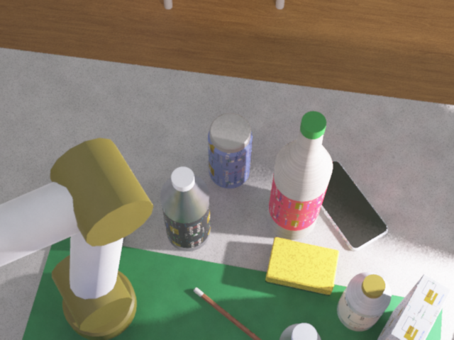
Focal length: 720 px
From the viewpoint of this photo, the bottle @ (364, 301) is 96 centimeters away.
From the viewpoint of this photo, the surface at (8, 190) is 115 centimeters away.
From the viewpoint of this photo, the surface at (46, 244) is 76 centimeters away.
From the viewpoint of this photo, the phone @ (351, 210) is 113 centimeters away.
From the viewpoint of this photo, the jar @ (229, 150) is 104 centimeters away.
